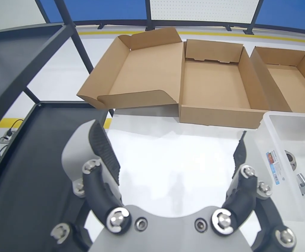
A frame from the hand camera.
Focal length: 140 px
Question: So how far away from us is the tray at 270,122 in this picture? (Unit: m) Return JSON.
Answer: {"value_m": 0.259}

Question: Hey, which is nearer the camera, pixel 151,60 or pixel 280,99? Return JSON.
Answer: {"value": "pixel 280,99"}

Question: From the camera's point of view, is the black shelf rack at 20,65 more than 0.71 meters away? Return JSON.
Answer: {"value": false}

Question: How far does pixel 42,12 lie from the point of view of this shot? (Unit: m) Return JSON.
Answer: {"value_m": 1.828}

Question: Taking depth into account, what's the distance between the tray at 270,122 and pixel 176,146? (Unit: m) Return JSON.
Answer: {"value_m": 0.201}

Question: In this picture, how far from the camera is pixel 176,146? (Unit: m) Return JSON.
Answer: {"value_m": 0.344}

